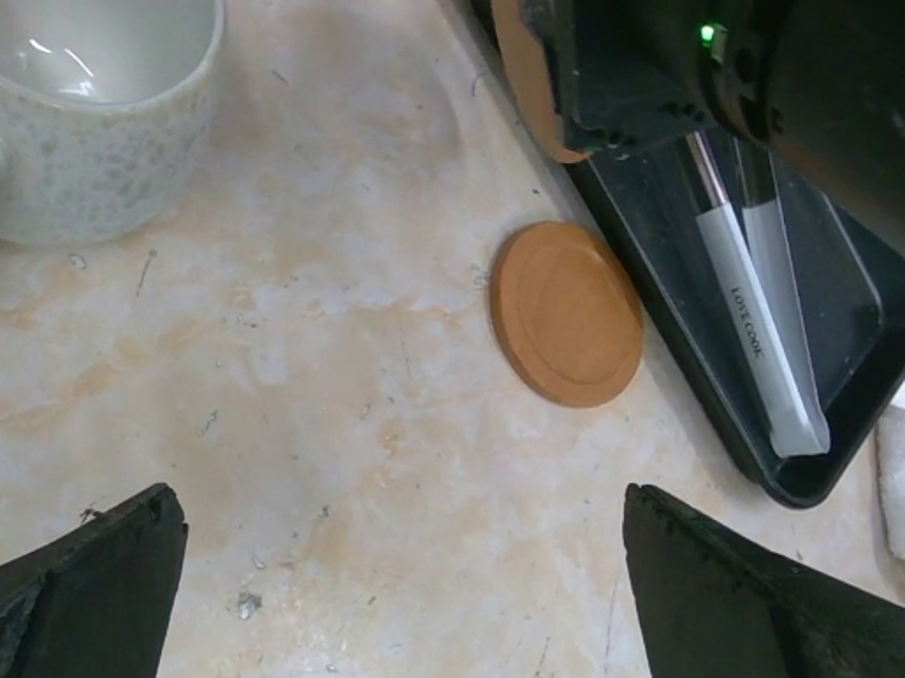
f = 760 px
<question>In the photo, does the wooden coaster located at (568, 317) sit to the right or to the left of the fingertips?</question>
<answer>right</answer>
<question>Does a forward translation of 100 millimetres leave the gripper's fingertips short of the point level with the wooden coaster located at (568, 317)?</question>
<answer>yep</answer>
